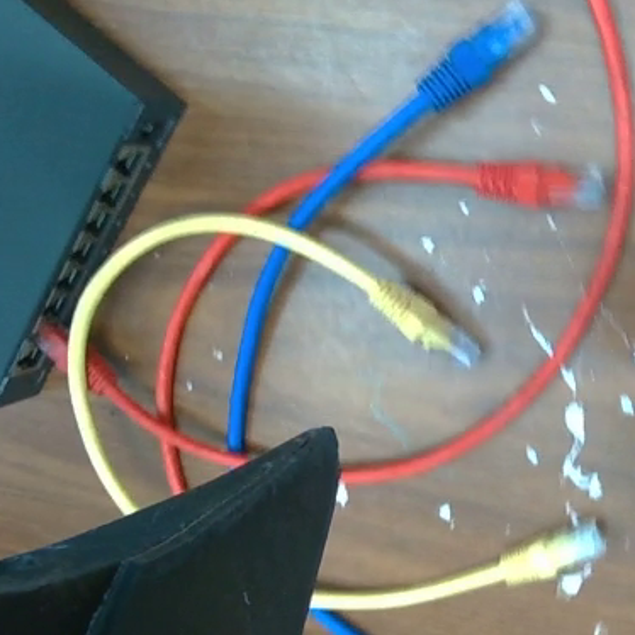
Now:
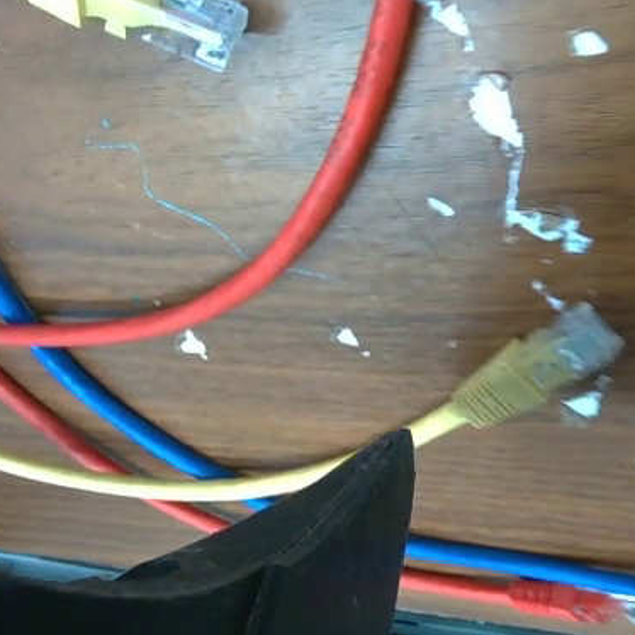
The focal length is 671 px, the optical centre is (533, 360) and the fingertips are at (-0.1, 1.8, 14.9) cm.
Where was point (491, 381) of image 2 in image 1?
[528, 555]
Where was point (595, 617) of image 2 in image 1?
out of view
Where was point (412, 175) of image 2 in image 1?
[524, 439]
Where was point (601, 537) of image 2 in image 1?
out of view
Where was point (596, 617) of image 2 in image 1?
out of view
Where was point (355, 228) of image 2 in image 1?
[481, 457]
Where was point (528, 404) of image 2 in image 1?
[542, 573]
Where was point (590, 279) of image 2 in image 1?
[596, 512]
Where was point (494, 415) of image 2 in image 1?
[521, 576]
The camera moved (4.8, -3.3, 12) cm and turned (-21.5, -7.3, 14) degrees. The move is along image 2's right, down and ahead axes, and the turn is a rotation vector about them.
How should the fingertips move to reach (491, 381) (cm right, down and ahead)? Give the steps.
Match in image 1: (528, 555)
Lens distortion: small
Without the rotation = (528, 555) rotated by (21.5, 7.3, -14) degrees = (629, 286)
Disparity in x = 629 - 491 = 138 px
Pixels from centre = 629 - 533 = 96 px
Depth = (focal length × move right - pixels from centre × move ahead) / disparity = (671 × 4.8 - 96 × 12) / 138 = (3220.8 - 1152) / 138 = 2068.8 / 138 = 15.0 cm
Right of the camera = (x - centre x) × depth / focal length = (491 - 533) × 15.0 / 671 = -0.9 cm
Down from the camera = (y - centre y) × depth / focal length = (381 - 360) × 15.0 / 671 = 0.5 cm
From the fingertips = (right, down, depth) - fingertips = (-0.9, 0.5, 15.0) - (-0.1, 1.8, 14.9) = (-0.8, -1.3, 0.1) cm
Between the fingers? maybe
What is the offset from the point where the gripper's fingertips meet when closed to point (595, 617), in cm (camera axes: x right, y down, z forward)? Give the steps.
Match in image 1: out of view, so can't triangulate
Depth by eye ≈ 19.8 cm
Right of the camera = (x - centre x) × depth / focal length = (595 - 533) × 19.8 / 671 = 1.8 cm
Down from the camera = (y - centre y) × depth / focal length = (617 - 360) × 19.8 / 671 = 7.6 cm
From the fingertips = (right, down, depth) - fingertips = (1.8, 7.6, 19.8) - (-0.1, 1.8, 14.9) = (1.9, 5.8, 4.9) cm
Between the fingers? no
